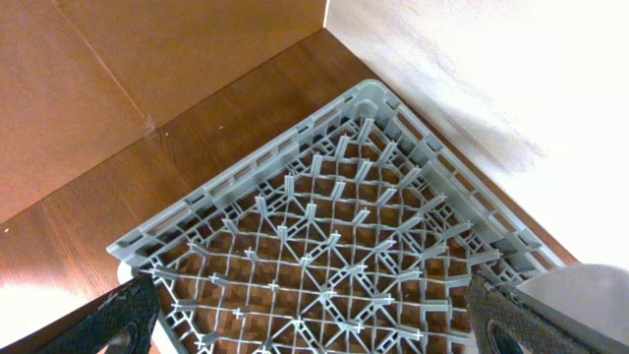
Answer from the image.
- the surface at (x=316, y=296) vs the surface at (x=224, y=91) nearer: the surface at (x=316, y=296)
- camera range to the surface at (x=565, y=103): 41.1 cm
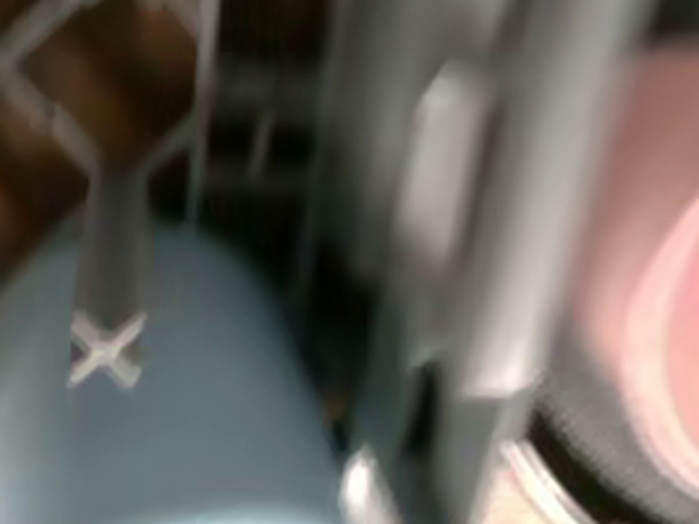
- the surface at (x=537, y=11) vs the surface at (x=124, y=213) nearer: the surface at (x=537, y=11)
- camera range to the surface at (x=519, y=252): 11.5 cm
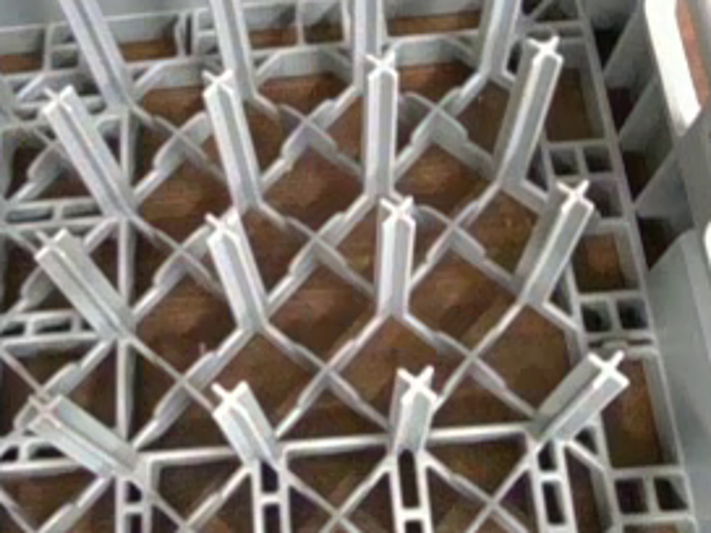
- camera range to the surface at (x=3, y=283): 34.1 cm
